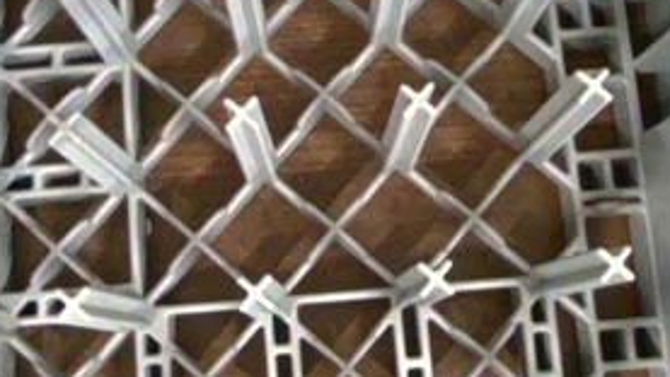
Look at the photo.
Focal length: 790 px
[request] Does the gap between the lens and point x=448, y=334 exceed 10 cm? Answer yes or no.
[reply] yes
[request] depth from camera for point x=615, y=332
Use a full sentence.
[reply] The range from the camera to point x=615, y=332 is 30.5 cm.
[request] Quick one: depth of point x=240, y=42? Use a full sentence.
[reply] Seen from the camera, point x=240, y=42 lies at a depth of 30.7 cm.
